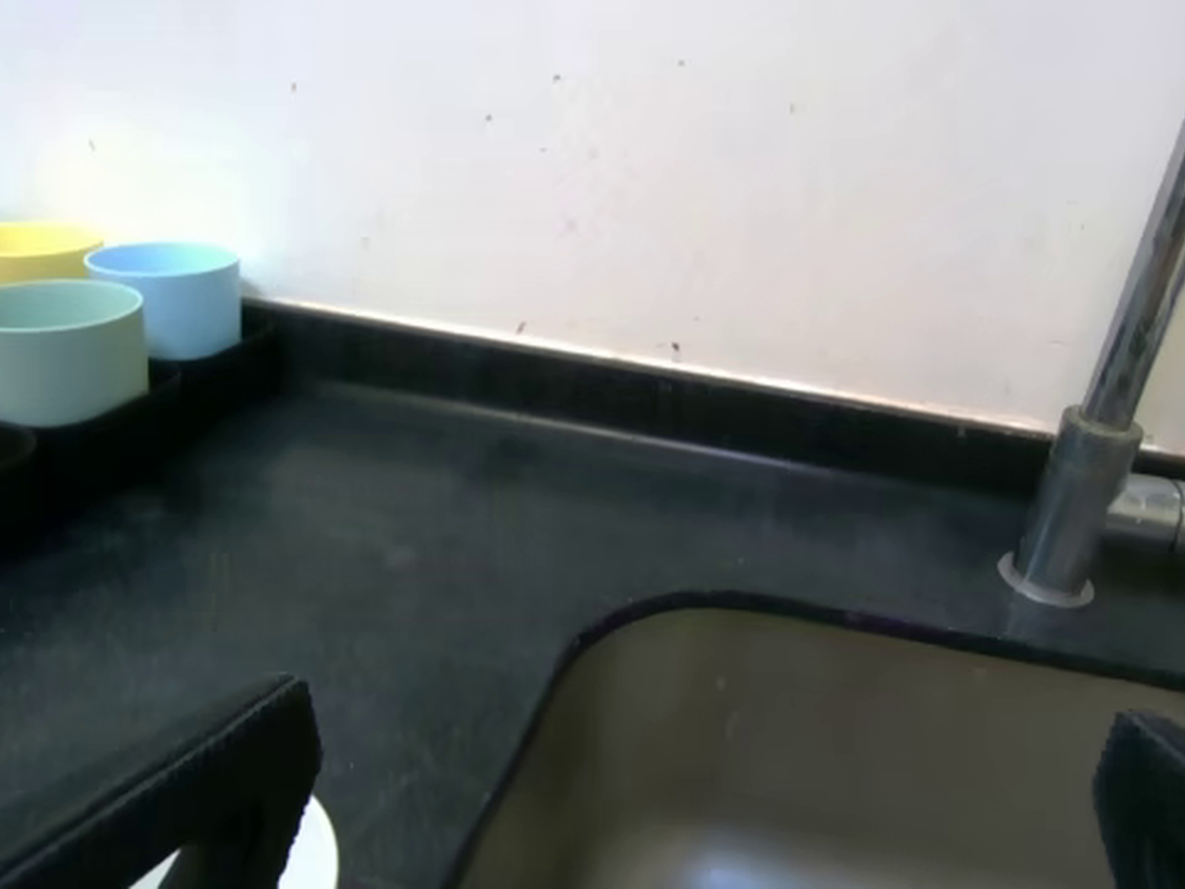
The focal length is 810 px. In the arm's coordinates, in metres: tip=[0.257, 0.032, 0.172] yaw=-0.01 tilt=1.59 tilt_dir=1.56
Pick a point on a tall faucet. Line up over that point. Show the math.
Tall faucet: pixel (1146, 322)
Going straight down, the gripper lands: below the image
Offset right in the image ≈ 0.192 m
Offset up in the image ≈ 0.276 m
Image right, in the arm's axes = (cos(yaw), sin(yaw)) = (cos(-0.01), sin(-0.01)) = (1.000, -0.010)
Image up, in the arm's axes = (-sin(yaw), cos(yaw)) = (0.010, 1.000)
Move = offset right × image right + offset up × image up = 0.192 × (1.000, -0.010) + 0.276 × (0.010, 1.000) = (0.195, 0.274) m
Goal = tip + move = (0.257, 0.032) + (0.195, 0.274) = (0.452, 0.306) m
Distance to move = √(0.195² + 0.274²) = 0.336 m
Already lined up (within 0.02 m)? 0.336 ≥ 0.02, so no
